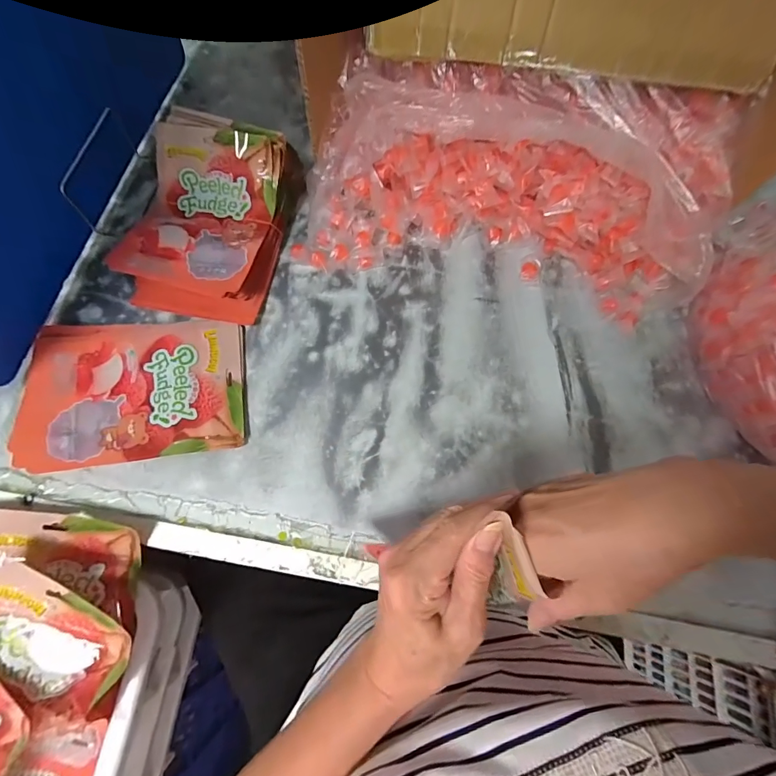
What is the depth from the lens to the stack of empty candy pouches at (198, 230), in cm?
48.5
